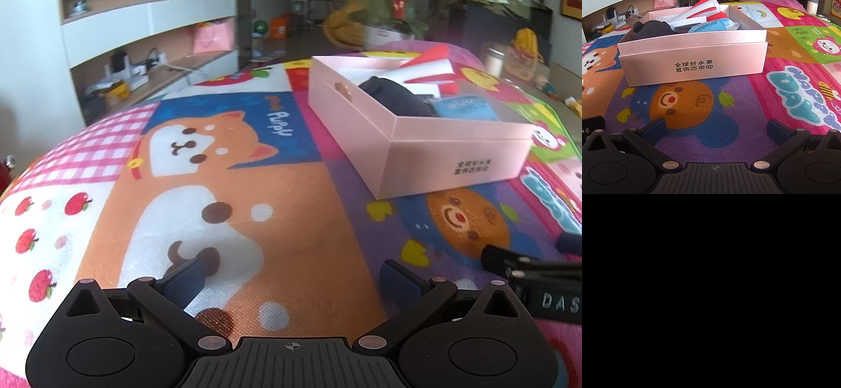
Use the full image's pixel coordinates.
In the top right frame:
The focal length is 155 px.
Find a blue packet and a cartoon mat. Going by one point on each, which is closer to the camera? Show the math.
Blue packet: pixel (712, 25), depth ≈ 19.8 cm
Cartoon mat: pixel (807, 72), depth ≈ 25.0 cm
Compare the depths: 19.8 < 25.0
Answer: blue packet
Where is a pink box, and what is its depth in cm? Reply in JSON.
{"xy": [693, 61], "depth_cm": 18.9}
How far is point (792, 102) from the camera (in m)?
0.175
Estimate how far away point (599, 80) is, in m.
0.213
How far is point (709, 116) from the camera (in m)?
0.162
